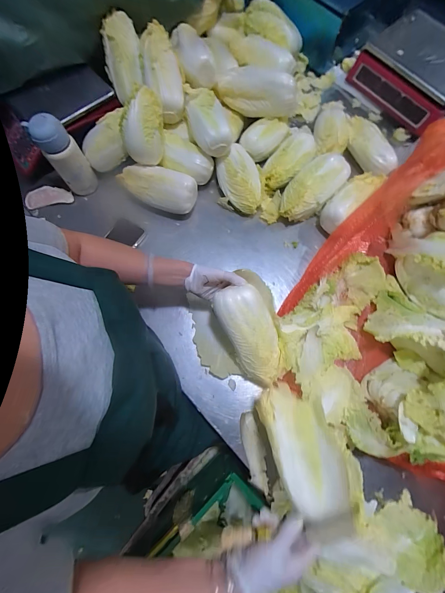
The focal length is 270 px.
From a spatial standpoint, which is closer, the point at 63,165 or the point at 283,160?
the point at 63,165

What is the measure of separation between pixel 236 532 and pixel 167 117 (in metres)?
0.845

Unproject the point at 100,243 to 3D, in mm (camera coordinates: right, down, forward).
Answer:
(-215, -92, 468)

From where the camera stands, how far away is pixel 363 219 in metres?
0.597

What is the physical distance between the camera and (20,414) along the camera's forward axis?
0.214 m

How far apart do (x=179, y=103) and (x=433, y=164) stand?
2.005 ft

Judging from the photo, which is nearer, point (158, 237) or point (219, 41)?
point (158, 237)

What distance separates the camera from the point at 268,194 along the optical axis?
71.4 cm

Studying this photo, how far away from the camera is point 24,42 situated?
0.612 meters

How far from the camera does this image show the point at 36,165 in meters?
0.718

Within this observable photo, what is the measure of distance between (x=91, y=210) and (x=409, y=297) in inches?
32.22

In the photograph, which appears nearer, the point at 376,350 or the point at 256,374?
the point at 256,374

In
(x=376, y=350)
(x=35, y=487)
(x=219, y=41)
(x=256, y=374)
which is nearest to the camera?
(x=35, y=487)

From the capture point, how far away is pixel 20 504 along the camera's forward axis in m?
0.196

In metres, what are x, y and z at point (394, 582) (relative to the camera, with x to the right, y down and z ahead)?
(0.296, 0.492, 0.459)

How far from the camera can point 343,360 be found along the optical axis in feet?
1.959

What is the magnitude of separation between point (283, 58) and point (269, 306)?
731 mm

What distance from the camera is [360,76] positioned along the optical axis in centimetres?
77.7

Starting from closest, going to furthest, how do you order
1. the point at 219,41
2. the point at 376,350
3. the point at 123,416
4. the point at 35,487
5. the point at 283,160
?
the point at 35,487 < the point at 123,416 < the point at 376,350 < the point at 283,160 < the point at 219,41

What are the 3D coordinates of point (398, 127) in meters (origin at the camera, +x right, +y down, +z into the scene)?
(0.513, -0.493, 0.776)

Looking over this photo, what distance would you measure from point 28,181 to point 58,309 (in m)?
0.679

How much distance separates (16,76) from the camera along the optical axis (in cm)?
64.7

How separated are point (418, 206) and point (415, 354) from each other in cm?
35.3
